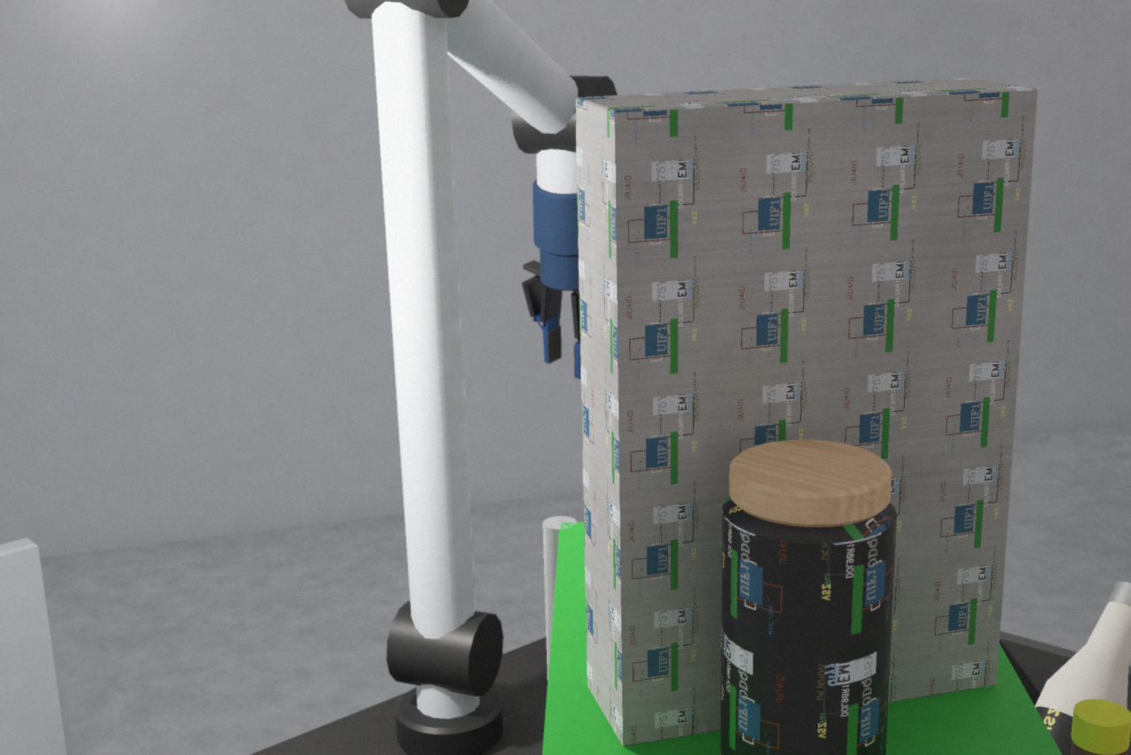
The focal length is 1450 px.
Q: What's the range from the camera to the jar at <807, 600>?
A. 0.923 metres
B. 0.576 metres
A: B
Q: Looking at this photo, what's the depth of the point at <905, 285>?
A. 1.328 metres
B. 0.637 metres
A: B
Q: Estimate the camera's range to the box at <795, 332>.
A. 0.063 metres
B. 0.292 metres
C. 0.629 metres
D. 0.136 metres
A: C
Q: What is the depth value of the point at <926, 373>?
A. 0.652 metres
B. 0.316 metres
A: A
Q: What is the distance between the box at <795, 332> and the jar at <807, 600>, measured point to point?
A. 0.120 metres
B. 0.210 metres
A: A
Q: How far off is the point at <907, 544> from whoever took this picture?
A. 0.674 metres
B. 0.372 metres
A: A
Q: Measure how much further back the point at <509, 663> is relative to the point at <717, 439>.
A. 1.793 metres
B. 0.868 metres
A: B
